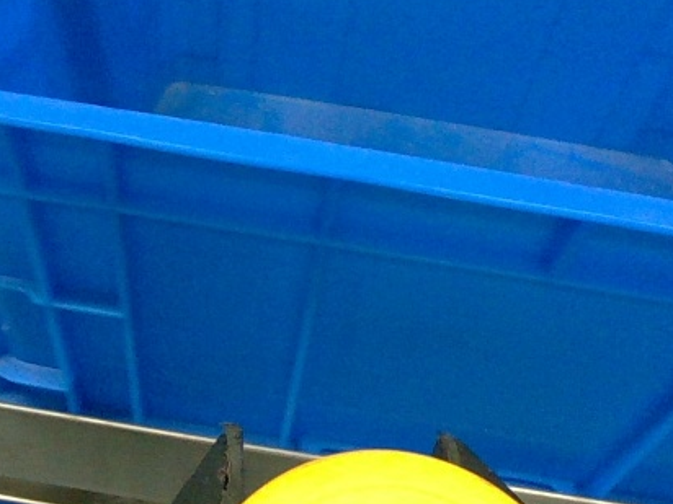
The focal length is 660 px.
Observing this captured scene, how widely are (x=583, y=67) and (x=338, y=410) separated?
34.6 cm

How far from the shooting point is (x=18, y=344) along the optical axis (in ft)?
0.844

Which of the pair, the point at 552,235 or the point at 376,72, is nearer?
the point at 552,235

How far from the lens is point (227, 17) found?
1.559 ft

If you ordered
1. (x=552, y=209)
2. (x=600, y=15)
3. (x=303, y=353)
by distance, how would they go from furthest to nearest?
1. (x=600, y=15)
2. (x=303, y=353)
3. (x=552, y=209)

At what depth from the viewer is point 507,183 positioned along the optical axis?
18.1cm

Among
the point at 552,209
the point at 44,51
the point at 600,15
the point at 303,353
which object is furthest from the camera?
the point at 600,15

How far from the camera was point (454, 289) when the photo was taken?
206 mm

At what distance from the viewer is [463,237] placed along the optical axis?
0.191 m

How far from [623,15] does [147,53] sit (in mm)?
317

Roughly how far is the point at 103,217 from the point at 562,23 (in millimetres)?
377

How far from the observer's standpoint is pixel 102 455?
10.91 inches

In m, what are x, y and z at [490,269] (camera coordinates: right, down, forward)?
(0.045, 0.006, 0.196)

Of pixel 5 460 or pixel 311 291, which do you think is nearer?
pixel 311 291

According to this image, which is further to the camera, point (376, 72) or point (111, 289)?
point (376, 72)

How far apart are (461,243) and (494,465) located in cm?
13.3

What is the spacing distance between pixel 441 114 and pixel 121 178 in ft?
1.222

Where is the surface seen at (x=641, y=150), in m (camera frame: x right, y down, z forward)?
(0.232, -0.076, 0.529)

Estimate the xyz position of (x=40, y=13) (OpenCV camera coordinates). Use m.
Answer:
(-0.126, -0.101, 0.275)

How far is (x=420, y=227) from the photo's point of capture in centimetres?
19.0

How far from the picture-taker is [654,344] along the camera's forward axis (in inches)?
8.65

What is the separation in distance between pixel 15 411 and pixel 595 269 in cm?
23.2

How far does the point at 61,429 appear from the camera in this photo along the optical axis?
270 mm
